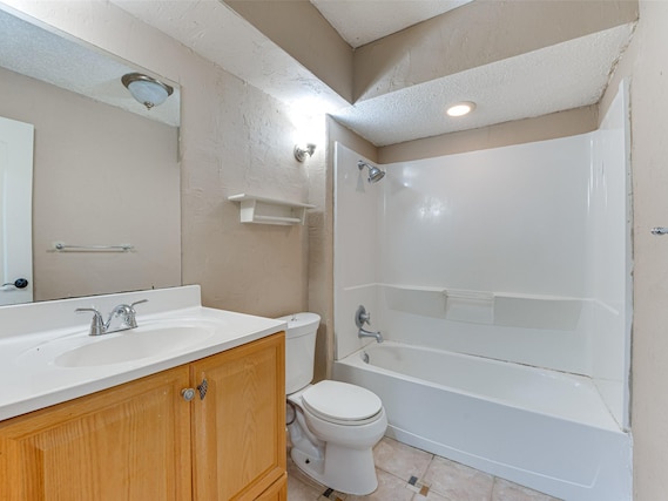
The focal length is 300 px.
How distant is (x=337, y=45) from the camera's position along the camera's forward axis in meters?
1.73

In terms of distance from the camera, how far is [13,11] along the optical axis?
890mm

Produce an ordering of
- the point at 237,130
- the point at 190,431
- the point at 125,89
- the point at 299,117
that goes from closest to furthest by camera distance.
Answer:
1. the point at 190,431
2. the point at 125,89
3. the point at 237,130
4. the point at 299,117

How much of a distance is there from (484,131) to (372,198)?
95 cm

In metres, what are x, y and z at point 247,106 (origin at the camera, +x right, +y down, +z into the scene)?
(-0.49, -0.80, 1.64)

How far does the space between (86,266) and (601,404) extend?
2.51 meters

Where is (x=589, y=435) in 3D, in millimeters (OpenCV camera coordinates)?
(1177, 858, 1451)

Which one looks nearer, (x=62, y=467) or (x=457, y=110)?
(x=62, y=467)

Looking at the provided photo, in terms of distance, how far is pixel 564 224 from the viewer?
2.07 m

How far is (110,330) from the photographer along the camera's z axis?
3.27 feet

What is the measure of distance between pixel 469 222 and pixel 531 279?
0.57 meters

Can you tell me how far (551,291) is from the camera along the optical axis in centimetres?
210

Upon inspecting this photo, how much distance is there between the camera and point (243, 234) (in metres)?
1.62

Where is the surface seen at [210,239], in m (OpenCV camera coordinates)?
(-0.62, -0.05, 1.45)

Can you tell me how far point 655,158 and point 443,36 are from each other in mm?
1077

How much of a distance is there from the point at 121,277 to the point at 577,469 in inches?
87.3

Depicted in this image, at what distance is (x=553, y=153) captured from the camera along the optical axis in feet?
6.86

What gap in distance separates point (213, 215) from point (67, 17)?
0.86 metres

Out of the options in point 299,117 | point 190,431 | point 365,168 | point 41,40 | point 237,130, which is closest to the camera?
point 190,431

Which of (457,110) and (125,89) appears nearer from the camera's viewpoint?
(125,89)

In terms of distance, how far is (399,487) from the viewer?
60.1 inches

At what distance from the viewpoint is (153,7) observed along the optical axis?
1.13 meters

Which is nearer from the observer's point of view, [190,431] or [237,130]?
[190,431]
